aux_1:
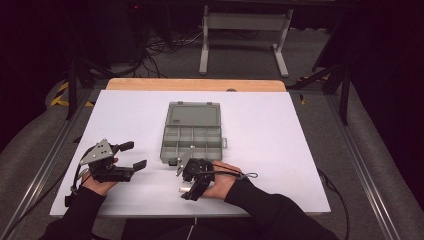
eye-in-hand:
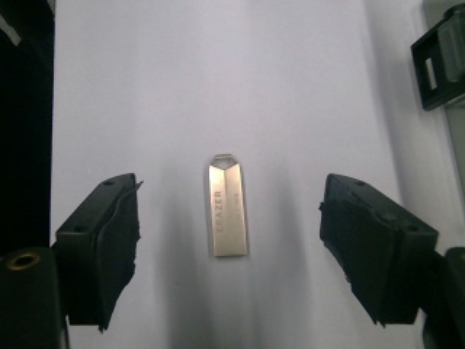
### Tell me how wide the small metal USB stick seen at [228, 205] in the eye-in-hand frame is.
About 1.3 centimeters.

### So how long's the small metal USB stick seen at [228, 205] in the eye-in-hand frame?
About 3.8 centimeters.

